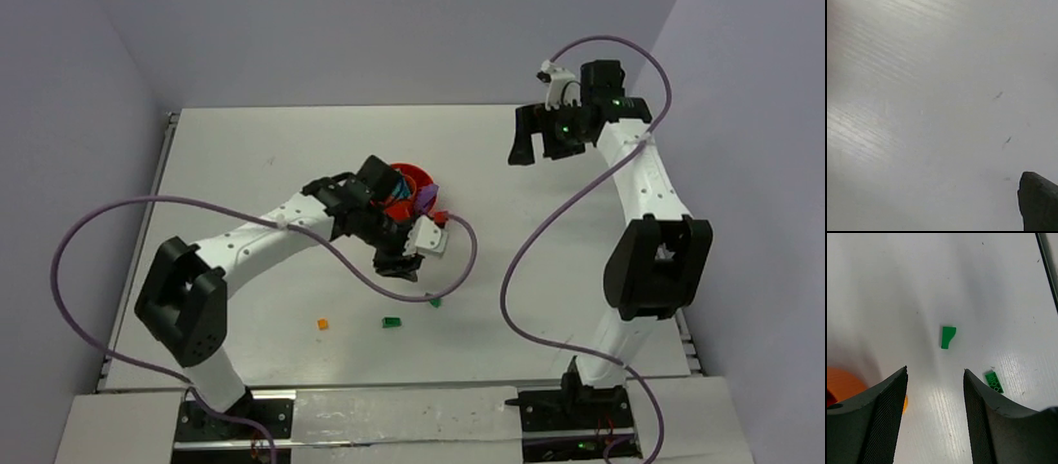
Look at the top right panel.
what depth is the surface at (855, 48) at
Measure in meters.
The camera is 0.333m from the surface at (855, 48).
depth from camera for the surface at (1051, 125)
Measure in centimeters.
31.2cm from the camera.
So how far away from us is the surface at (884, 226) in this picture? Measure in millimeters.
It's about 350mm away.
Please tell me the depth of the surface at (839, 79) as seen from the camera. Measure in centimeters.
About 33.9cm from the camera.
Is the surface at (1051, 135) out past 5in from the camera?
Yep
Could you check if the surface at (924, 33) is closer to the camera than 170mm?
Nope
